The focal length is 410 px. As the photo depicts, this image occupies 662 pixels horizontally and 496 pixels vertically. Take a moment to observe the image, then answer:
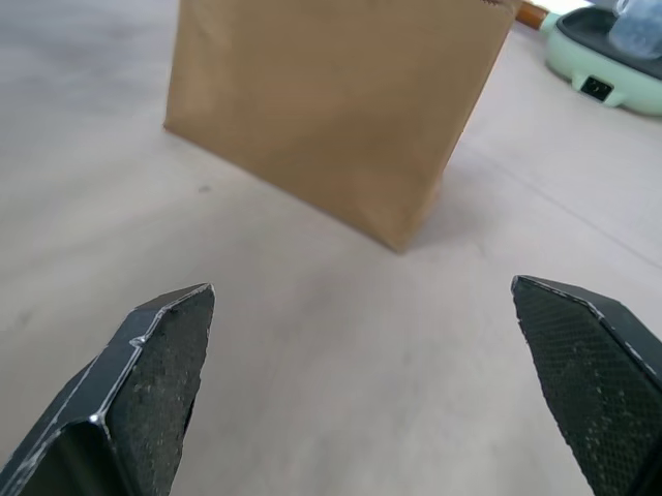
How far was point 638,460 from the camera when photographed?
0.203 ft

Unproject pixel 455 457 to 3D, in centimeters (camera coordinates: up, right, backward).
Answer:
(-8.8, 5.5, -17.3)

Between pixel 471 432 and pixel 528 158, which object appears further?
pixel 528 158

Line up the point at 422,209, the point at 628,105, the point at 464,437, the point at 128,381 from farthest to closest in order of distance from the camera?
the point at 628,105 > the point at 422,209 > the point at 464,437 > the point at 128,381

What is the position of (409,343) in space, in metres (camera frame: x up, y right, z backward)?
(-0.048, 0.043, -0.211)

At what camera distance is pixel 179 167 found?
0.285m

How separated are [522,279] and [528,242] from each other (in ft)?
0.657

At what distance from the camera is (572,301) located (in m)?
0.078

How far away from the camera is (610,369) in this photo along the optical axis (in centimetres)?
6.8

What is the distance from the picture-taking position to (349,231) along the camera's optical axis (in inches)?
10.35

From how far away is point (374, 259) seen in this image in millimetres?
250

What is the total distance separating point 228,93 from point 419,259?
0.544 feet

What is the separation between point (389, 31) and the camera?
0.207 m

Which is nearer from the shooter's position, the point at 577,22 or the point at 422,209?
the point at 422,209

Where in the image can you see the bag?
[331, 104]

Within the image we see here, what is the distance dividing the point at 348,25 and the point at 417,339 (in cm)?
17.0

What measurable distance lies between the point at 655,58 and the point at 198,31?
1.662 ft

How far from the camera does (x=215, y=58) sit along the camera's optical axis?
0.853 feet
